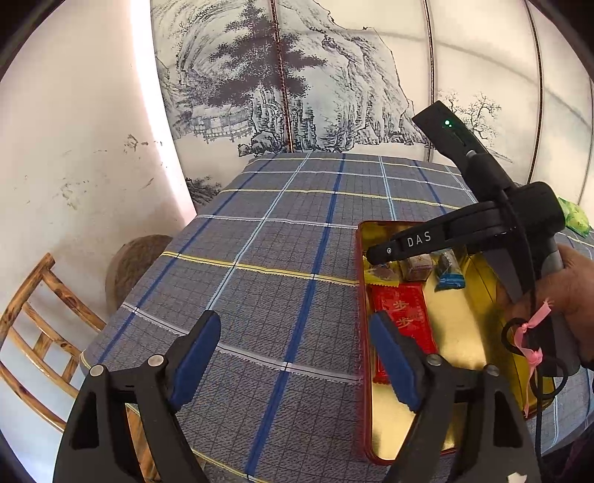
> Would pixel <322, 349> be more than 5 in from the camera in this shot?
Yes.
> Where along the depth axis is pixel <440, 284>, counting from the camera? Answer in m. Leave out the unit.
0.224
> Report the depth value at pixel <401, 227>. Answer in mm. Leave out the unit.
249
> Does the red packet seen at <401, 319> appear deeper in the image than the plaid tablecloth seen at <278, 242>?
No.
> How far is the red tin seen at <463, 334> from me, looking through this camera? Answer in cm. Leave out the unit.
17.8
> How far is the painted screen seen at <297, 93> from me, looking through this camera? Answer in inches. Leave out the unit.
24.1
